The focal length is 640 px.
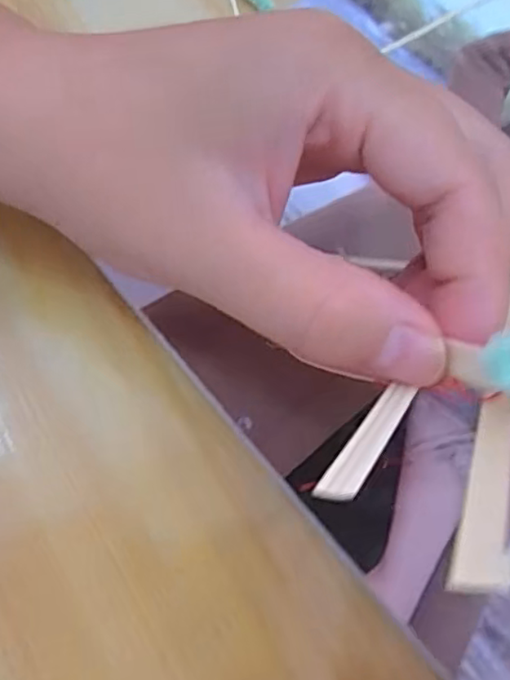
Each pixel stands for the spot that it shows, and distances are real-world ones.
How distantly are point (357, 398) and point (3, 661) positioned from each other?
129mm

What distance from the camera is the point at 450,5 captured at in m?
0.264

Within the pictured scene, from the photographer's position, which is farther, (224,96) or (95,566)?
(95,566)

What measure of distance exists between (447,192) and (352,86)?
2.8 cm

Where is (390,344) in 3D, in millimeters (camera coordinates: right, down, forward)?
(27, 1, 126)

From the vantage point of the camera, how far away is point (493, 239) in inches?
4.84

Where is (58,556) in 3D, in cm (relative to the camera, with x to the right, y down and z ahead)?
(-6.0, 6.5, 19.8)

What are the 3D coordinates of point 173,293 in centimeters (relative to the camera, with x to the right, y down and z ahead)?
(-2.8, -1.6, 21.7)

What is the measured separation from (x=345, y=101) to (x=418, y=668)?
15.8 cm

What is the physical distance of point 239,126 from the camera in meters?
0.126

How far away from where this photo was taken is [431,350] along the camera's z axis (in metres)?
0.127

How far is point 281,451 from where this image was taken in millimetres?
203

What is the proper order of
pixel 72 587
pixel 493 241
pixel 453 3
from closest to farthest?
pixel 493 241, pixel 72 587, pixel 453 3

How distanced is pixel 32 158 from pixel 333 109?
66mm

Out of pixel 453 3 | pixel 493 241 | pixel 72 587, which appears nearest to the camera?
pixel 493 241

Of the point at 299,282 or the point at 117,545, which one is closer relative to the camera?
the point at 299,282

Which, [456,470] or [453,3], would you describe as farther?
[453,3]

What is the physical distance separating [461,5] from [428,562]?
0.225 meters

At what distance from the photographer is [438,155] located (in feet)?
0.399

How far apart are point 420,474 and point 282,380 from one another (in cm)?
5.2

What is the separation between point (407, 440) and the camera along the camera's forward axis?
20.6cm

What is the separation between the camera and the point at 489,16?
0.265 metres

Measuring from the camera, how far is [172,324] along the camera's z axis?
215mm
